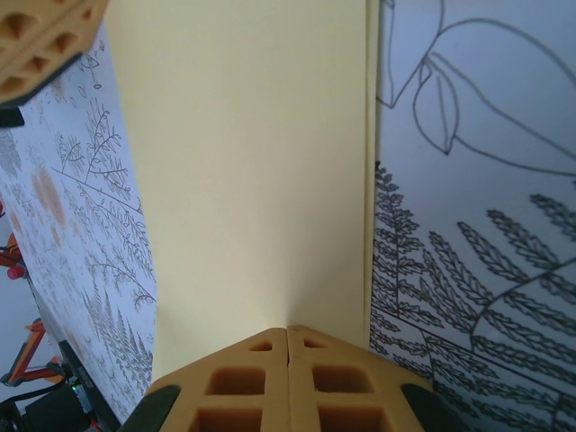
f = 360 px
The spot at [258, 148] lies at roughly 8 centimeters from the camera.
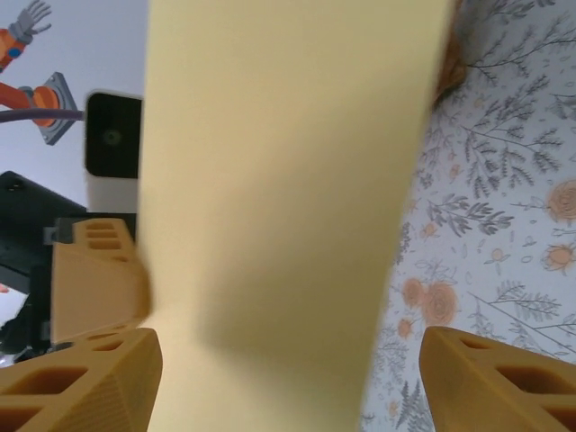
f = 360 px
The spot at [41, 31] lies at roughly 57 centimeters from the camera.
